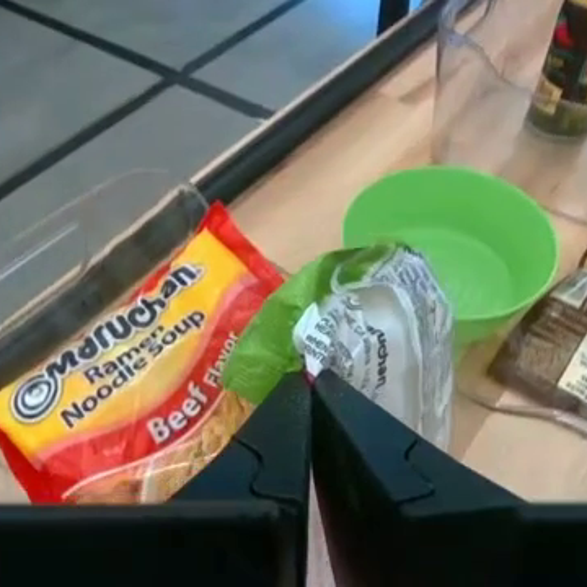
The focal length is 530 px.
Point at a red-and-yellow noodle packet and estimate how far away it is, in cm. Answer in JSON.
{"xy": [116, 421], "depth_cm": 20.1}
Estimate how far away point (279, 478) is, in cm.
6.3
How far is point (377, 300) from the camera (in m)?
0.122
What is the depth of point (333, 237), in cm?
36.9
